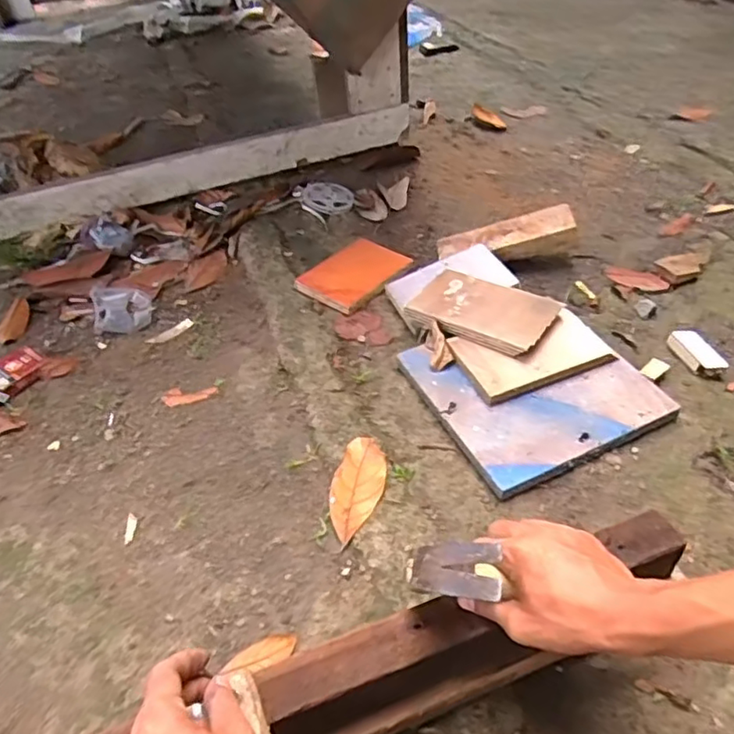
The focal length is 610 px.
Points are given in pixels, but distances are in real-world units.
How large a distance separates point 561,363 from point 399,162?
27.35 inches

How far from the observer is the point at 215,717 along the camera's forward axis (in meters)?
0.374

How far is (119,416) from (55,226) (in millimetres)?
518

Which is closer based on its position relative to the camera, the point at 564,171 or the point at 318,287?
the point at 318,287

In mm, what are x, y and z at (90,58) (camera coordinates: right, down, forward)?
(-865, -963, 1895)

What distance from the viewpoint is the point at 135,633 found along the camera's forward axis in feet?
1.983

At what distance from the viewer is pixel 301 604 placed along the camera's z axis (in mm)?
623

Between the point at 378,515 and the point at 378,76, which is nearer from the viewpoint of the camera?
the point at 378,515

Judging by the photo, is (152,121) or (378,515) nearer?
(378,515)

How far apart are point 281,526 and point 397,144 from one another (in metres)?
0.882

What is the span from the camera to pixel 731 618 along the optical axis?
0.328 metres

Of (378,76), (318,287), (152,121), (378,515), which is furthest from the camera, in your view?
(152,121)

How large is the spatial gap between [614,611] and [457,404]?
0.376 metres

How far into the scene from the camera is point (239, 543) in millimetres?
678

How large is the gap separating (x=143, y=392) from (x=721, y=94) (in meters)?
1.395

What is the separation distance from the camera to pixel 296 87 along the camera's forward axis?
1527 millimetres

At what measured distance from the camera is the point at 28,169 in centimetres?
113.4

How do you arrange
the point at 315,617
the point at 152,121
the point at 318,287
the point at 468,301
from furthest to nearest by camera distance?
the point at 152,121
the point at 318,287
the point at 468,301
the point at 315,617

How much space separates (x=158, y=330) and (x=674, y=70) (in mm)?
1393

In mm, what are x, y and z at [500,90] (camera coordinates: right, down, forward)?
(326, -677, 1483)

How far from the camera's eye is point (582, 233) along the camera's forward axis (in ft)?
3.425

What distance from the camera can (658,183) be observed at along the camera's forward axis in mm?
1143

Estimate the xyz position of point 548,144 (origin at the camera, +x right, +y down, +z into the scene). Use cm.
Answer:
(38.8, -47.5, 129.6)
